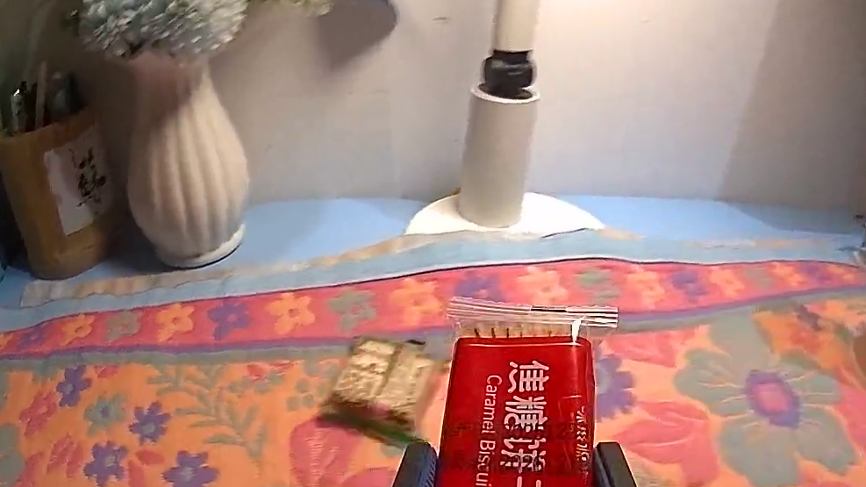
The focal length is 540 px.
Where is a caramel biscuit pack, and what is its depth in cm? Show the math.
Pixel: (515, 446)
Endpoints: (440, 434), (594, 447)
Size in pixels = sqrt((594 - 440)**2 + (447 - 434)**2) = 155 px
Actual size ~ 3.5 cm
Depth = focal length * actual size / size in pixels = 540 * 3.5 / 155 = 12.2 cm
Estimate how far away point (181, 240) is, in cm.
32.9
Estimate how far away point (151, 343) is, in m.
0.270
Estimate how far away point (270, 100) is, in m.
0.373
